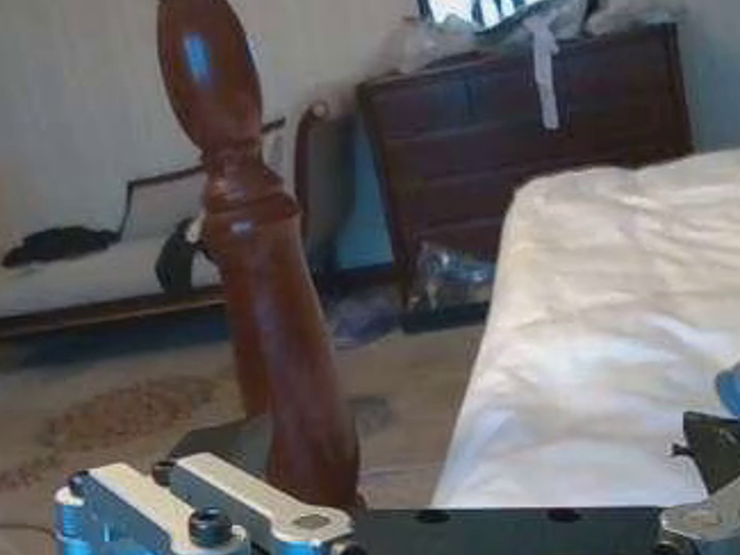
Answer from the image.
For pixel (650, 3) and the stand at (212, 112), whose distance to the camera is larger?
=> pixel (650, 3)
what is distance of pixel (92, 376) to the camera
I need it in metres. Number only.
=> 3.51
From the camera, how far is pixel (545, 60) in metres? Number only.
=> 3.10
Estimate how far pixel (383, 183) lies from the stand at (212, 112) in the physical scene. I need it in metres. Number only.
=> 2.63
Depth check: is pixel (527, 353) in front of pixel (78, 278) from the camera's point of view? Return a boolean.
=> True
What's the camera depth reading for pixel (675, 42) in metres? Number only.
=> 3.05
the depth at pixel (383, 183) in metres? Number only.
=> 3.38
How far is pixel (675, 42) from pixel (78, 278) in metres? Number only.
=> 2.36
